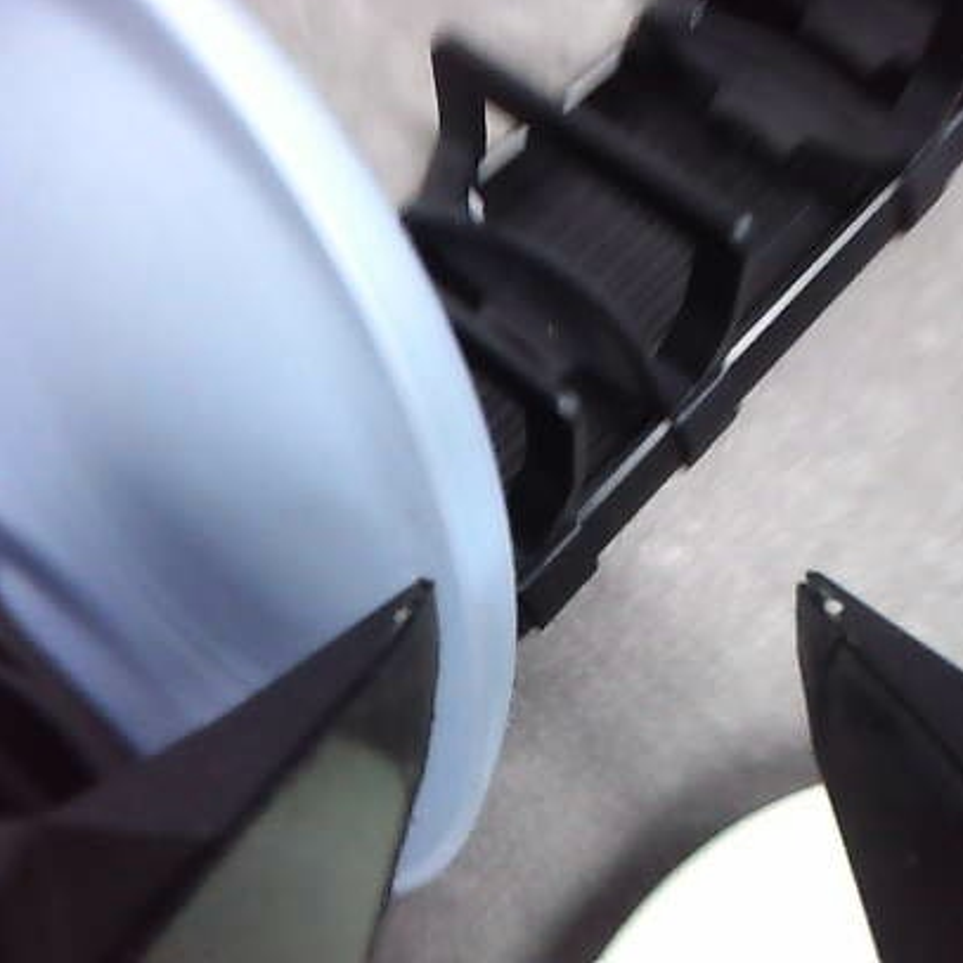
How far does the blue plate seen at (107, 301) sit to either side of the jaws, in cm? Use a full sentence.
The lateral shift required before the jaws line up with the blue plate seen at (107, 301) is 10.3 cm left.

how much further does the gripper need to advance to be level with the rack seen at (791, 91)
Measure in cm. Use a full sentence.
In the pointing direction, the distance still to close between the jaws and the rack seen at (791, 91) is 25.6 cm.

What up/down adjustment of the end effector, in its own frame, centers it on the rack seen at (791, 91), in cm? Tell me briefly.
Go 4.2 cm up.

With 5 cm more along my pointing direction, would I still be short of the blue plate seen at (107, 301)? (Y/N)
Y

